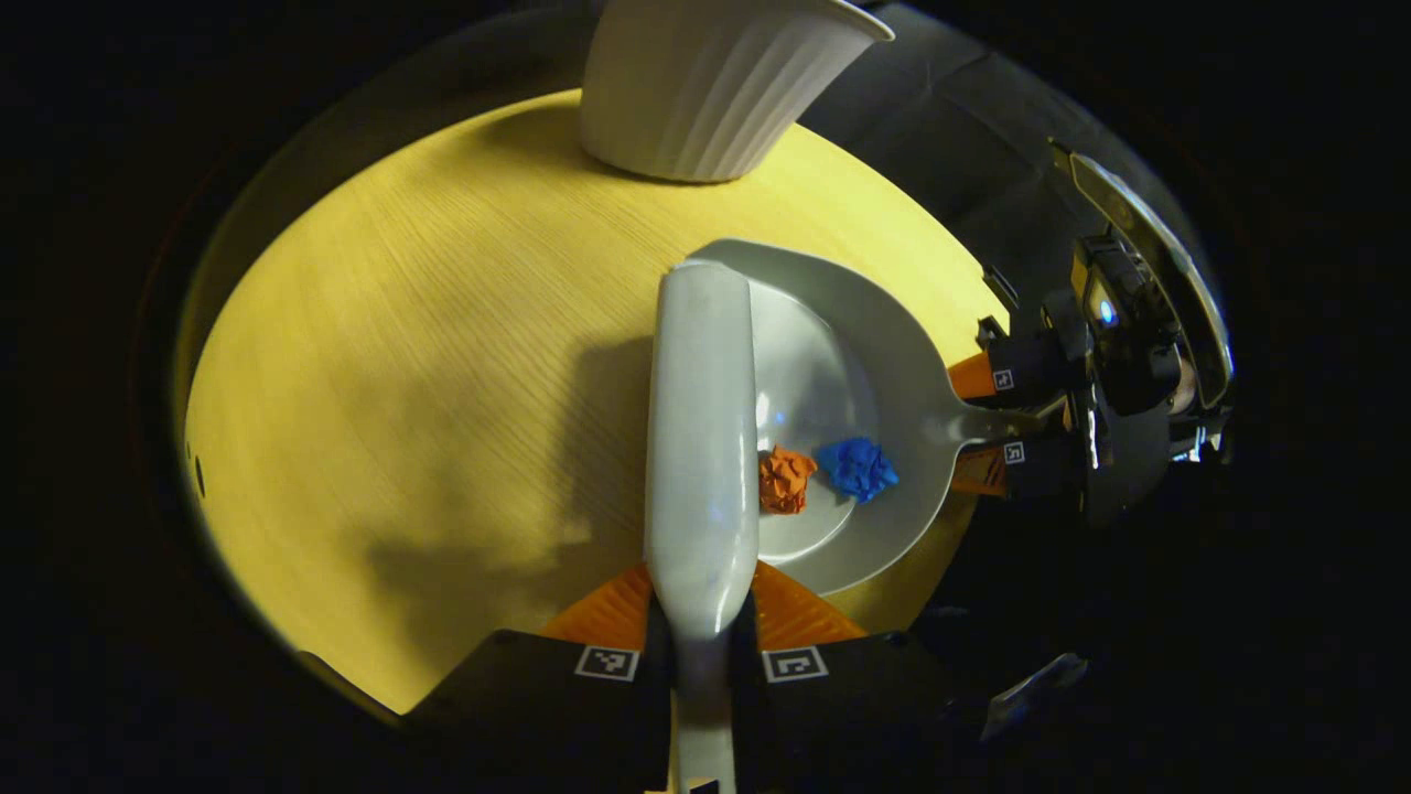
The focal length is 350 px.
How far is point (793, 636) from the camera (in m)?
0.081
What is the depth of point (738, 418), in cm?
11.7
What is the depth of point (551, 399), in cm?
17.8
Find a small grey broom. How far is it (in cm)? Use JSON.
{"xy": [701, 430], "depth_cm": 11.3}
